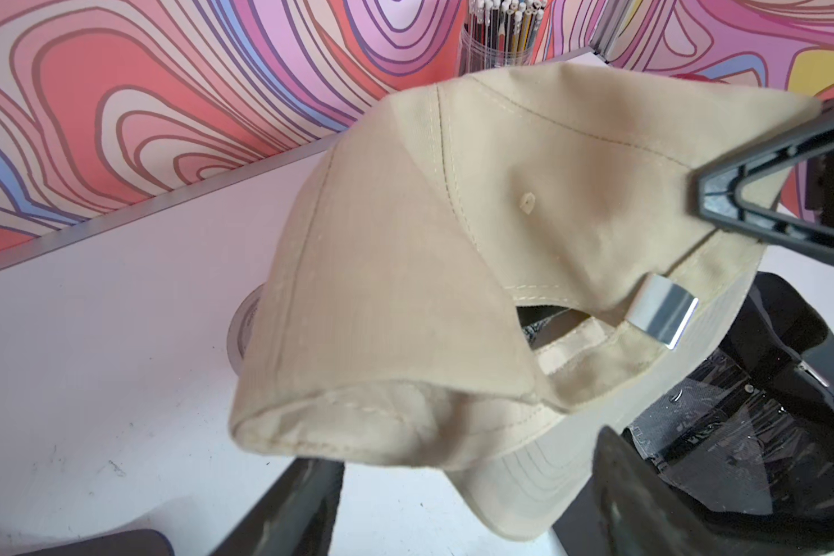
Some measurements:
how far is the shiny metal buckle at (660, 318) off the gripper centerline, left or right?
right by 7.5 cm
How far ahead of your fingertips is the shiny metal buckle at (660, 318), counting only the way the gripper faces?
around 5.1 cm
